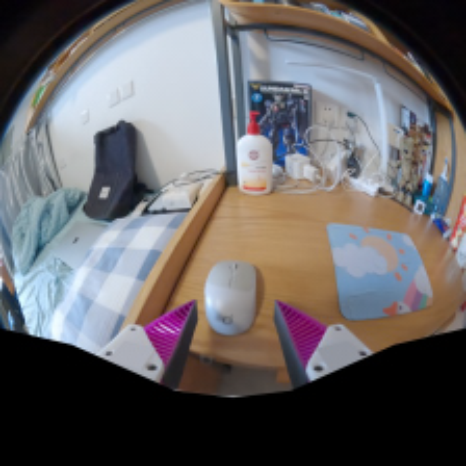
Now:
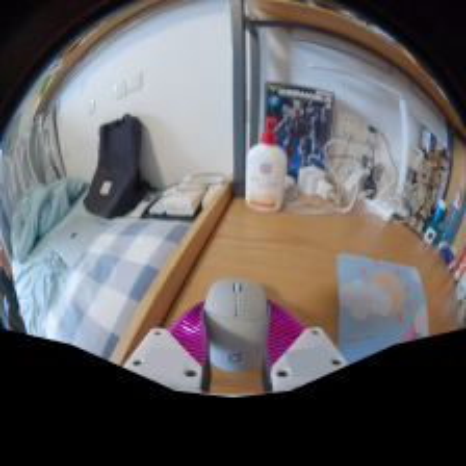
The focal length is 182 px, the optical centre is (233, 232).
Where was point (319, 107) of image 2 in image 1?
[298, 99]
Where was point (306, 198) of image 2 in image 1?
[294, 181]
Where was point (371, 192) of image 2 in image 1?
[354, 171]
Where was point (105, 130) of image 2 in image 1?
[100, 137]
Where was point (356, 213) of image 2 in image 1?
[343, 191]
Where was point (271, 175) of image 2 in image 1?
[259, 161]
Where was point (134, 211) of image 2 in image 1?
[133, 211]
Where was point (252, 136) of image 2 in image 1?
[240, 131]
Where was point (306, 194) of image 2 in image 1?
[294, 178]
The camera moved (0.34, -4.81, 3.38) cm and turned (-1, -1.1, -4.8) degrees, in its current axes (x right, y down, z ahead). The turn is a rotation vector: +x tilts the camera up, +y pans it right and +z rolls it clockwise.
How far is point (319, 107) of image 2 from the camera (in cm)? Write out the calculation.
Match in image 1: (298, 99)
Lens distortion: too large to triangulate
Depth ≈ 35.7 cm
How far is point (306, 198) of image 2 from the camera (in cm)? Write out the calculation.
Match in image 1: (294, 181)
Lens distortion: too large to triangulate
Depth ≈ 45.1 cm
